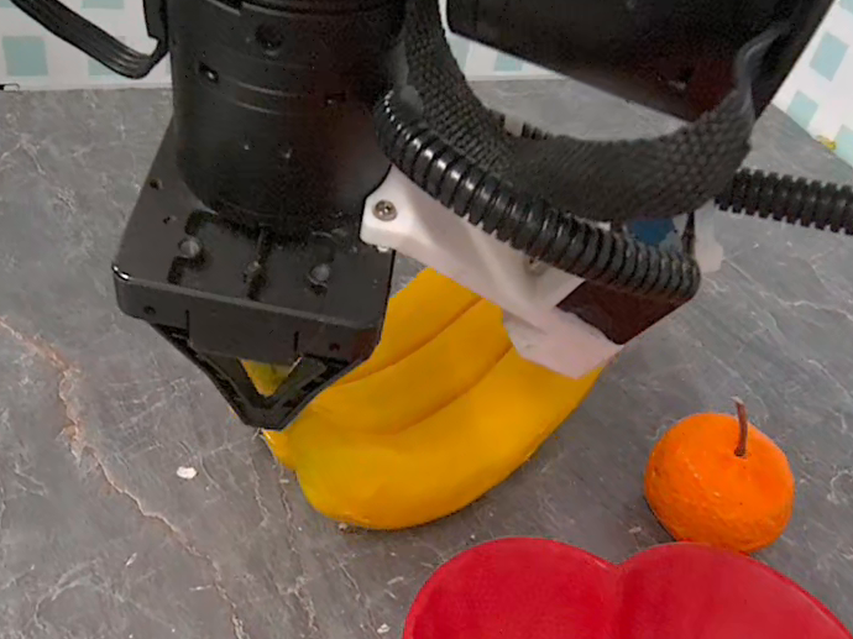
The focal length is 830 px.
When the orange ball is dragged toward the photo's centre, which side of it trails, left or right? Right.
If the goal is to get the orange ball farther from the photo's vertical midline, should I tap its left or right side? Left.
